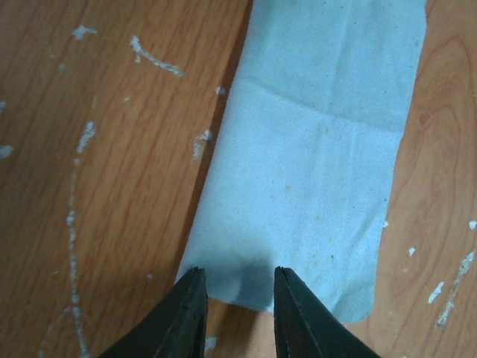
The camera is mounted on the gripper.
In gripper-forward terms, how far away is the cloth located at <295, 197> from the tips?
I'd say 2.0 cm.
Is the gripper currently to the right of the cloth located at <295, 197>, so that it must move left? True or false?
false
